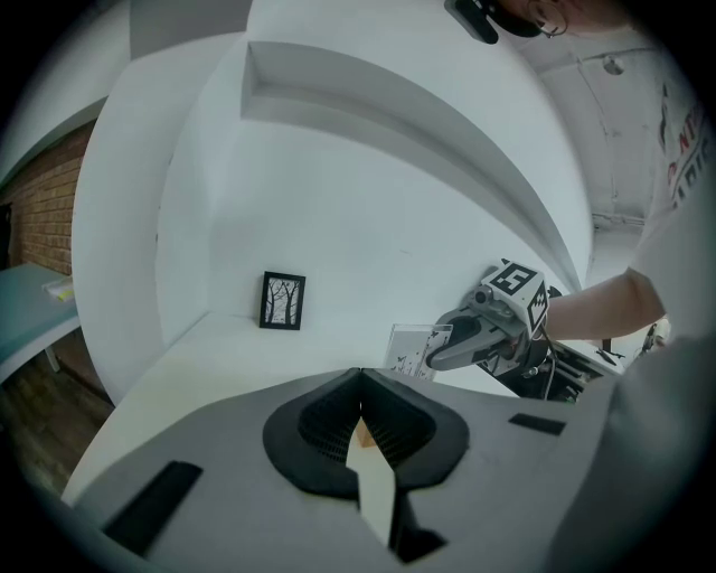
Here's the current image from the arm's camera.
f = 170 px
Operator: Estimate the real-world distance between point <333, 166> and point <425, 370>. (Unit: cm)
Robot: ~52.0 cm.
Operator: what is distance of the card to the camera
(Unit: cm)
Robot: ~18.3 cm.
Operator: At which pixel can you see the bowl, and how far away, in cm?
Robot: No bowl in view.
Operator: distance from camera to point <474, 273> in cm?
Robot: ~67.4 cm.
